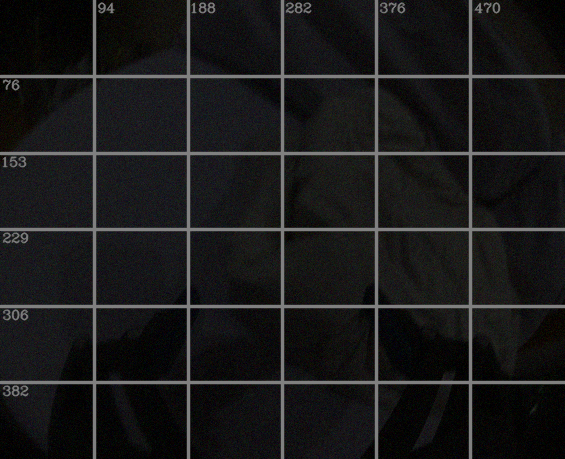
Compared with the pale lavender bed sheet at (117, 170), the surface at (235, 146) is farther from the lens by 5.5 cm.
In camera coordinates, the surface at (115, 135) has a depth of 15.1 cm.
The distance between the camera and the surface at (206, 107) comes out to 20.6 cm.
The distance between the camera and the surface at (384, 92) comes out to 17.1 cm.
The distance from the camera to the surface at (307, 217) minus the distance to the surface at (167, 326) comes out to 2.9 cm.
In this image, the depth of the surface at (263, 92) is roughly 25.2 cm.
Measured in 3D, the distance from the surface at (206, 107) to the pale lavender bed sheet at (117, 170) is 12.1 cm.
